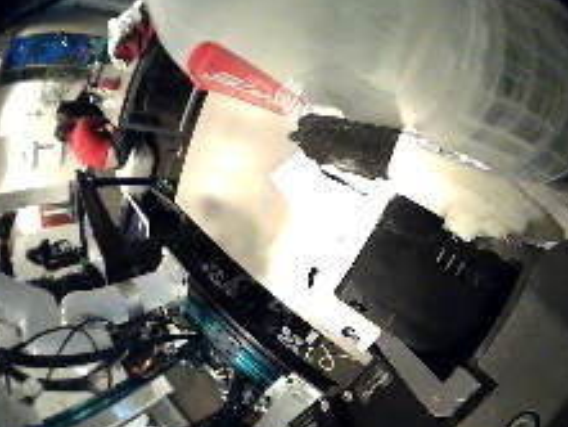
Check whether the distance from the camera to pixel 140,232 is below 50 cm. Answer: no
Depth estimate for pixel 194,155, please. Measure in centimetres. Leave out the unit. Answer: 50.1
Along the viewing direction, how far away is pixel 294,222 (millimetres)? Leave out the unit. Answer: 365
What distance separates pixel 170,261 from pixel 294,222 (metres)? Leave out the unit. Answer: 0.386
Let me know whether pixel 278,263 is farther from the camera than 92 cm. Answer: no
